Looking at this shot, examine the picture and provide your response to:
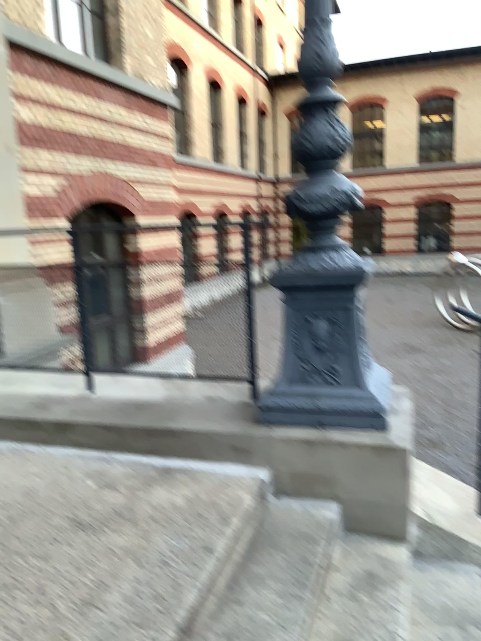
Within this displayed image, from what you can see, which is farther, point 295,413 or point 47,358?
point 47,358

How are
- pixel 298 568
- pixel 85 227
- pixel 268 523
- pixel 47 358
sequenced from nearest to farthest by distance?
pixel 298 568, pixel 268 523, pixel 85 227, pixel 47 358

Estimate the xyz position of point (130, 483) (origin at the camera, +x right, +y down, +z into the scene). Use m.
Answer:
(-0.49, 0.77, 2.40)

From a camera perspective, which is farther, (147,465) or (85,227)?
(85,227)

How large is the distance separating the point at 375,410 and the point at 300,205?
3.35 feet

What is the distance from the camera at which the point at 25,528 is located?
82.2 inches

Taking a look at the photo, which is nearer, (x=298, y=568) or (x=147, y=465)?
(x=298, y=568)

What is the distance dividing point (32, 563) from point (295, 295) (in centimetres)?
157

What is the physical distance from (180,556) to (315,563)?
540 mm

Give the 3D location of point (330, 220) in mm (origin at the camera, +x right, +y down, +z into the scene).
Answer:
(434, -443, 2531)

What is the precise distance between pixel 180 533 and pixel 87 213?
1893 millimetres

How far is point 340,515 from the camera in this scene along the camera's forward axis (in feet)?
8.11

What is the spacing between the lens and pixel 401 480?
237 centimetres

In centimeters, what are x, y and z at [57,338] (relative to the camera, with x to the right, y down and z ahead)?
(-114, 15, 332)

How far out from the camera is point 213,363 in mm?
3053

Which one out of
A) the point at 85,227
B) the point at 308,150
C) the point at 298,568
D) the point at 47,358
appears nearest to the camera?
the point at 298,568

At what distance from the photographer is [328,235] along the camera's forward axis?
2.56 metres

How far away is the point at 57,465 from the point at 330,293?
1577mm

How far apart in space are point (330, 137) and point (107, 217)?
135 cm

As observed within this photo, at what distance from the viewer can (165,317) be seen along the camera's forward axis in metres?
3.08

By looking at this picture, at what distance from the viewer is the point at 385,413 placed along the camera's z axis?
2.48 metres

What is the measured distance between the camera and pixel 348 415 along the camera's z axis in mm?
2484

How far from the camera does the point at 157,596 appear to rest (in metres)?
1.69
